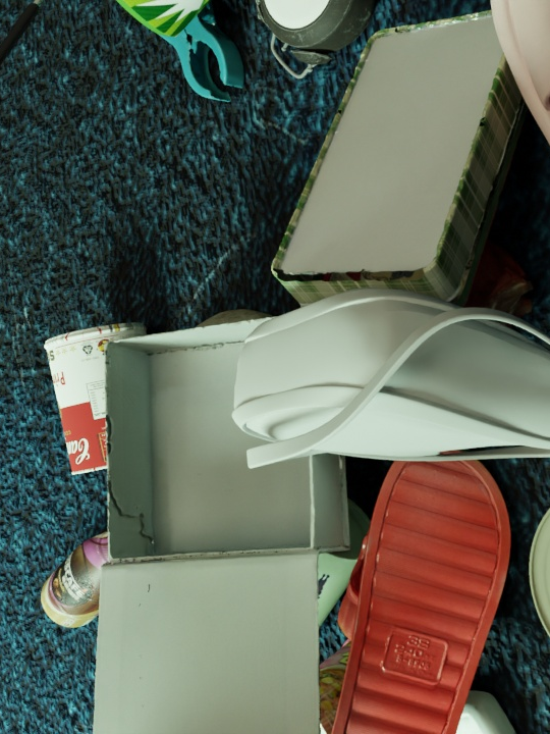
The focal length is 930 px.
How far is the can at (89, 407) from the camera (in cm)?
81.5
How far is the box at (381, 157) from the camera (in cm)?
56.5
